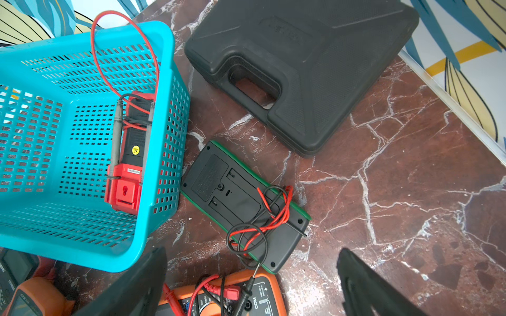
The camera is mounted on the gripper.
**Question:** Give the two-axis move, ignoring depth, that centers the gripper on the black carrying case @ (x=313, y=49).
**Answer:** Right by 2.9 in, up by 3.9 in.

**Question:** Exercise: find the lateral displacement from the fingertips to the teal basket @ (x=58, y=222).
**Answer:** Left by 10.7 in.

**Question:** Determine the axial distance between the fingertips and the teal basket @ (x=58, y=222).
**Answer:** 4.8 in.

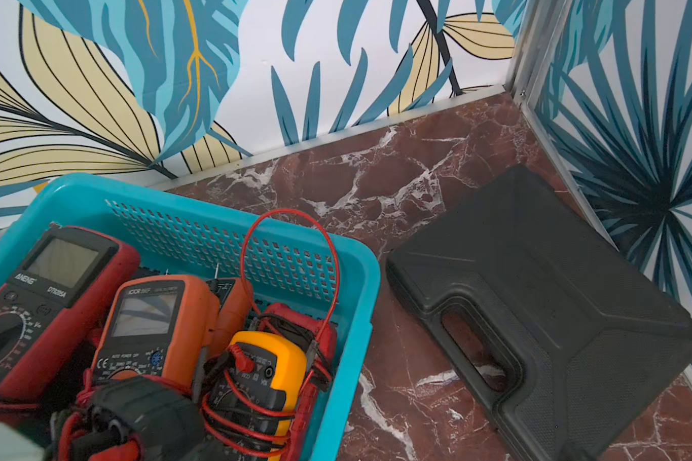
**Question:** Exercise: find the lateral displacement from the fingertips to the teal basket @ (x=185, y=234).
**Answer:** Left by 8.3 in.

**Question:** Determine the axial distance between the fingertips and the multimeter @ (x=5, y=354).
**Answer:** 5.5 in.

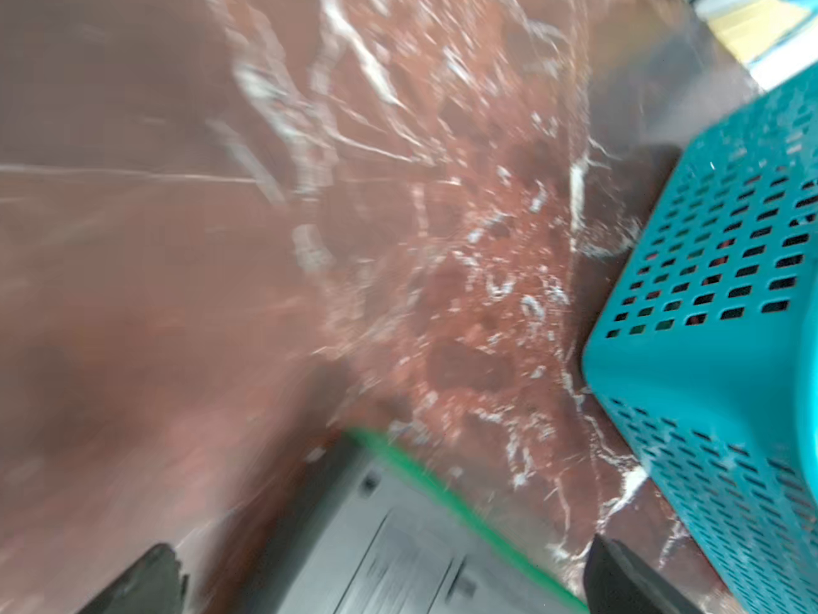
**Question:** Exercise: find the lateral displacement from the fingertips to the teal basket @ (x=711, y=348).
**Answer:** Right by 4.9 in.

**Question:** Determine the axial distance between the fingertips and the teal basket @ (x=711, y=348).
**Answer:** 3.0 in.

